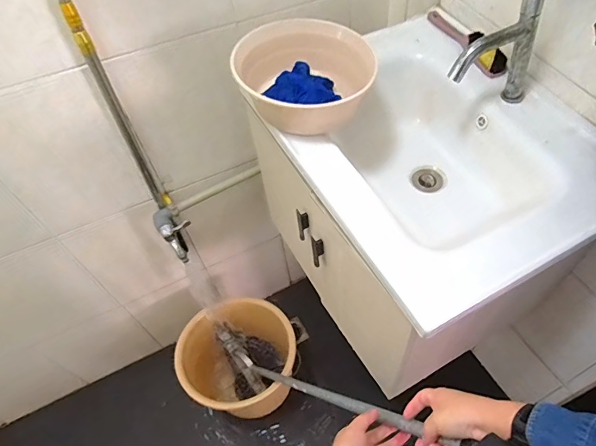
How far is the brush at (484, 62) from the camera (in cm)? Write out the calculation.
Edge pixels: (433, 9), (502, 75)
Real size across the view ≈ 19.2 cm
Size in the image = √((502 − 433)² + (75 − 9)²) = 95 px
Focal length ≈ 430 px
Distance from the camera = focal length × real size ÷ size in the image = 430 × 19.2 ÷ 95 = 86.9 cm
